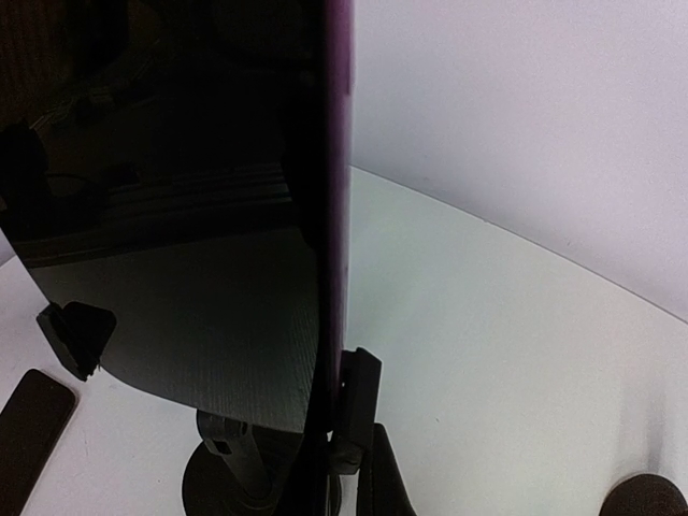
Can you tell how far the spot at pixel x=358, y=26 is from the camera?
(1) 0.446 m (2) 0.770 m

(1) 0.446 m

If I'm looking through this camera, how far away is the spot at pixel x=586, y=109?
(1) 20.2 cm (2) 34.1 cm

(2) 34.1 cm

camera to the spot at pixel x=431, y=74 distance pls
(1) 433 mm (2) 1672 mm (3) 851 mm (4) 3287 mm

(1) 433 mm

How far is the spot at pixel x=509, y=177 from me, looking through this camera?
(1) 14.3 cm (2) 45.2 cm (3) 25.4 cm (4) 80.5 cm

(2) 45.2 cm

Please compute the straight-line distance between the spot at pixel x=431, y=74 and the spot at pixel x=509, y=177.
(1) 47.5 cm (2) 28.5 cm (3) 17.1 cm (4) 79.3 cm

(3) 17.1 cm

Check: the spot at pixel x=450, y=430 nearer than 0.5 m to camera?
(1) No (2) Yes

(2) Yes

